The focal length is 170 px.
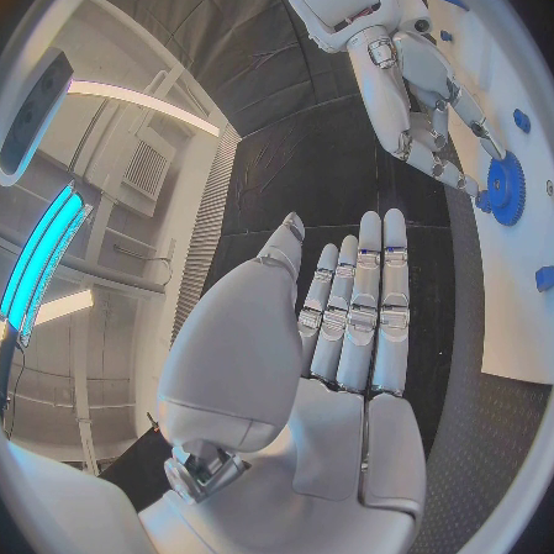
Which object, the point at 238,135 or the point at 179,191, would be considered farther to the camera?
the point at 179,191

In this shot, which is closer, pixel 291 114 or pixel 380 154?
pixel 380 154

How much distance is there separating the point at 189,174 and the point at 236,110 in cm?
92.6

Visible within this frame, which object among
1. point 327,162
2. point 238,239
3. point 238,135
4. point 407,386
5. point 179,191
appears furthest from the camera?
point 179,191

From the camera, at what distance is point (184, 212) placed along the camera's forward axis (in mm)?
1547

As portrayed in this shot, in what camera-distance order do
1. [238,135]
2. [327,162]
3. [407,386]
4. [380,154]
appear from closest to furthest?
[407,386]
[380,154]
[327,162]
[238,135]

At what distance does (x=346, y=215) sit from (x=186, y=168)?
200.0 cm

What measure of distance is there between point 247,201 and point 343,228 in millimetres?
668

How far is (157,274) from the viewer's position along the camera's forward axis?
5.142 feet

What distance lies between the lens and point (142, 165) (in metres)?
1.35

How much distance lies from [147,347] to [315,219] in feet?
6.48

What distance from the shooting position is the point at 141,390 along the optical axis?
1436 millimetres

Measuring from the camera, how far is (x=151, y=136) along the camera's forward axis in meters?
1.35

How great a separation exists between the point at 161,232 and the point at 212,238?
1038mm

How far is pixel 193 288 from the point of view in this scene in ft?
4.11

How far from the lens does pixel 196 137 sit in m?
1.86

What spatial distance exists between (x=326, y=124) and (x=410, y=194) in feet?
2.06

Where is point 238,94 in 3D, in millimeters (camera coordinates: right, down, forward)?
(-293, -1139, 984)

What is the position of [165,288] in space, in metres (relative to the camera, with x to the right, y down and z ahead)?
(-1.133, 0.088, 1.481)

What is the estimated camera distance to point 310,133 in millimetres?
903

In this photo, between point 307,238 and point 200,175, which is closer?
point 307,238

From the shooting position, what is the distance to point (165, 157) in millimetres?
1580

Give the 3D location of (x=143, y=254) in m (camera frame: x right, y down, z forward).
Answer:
(-1.621, -0.222, 1.644)
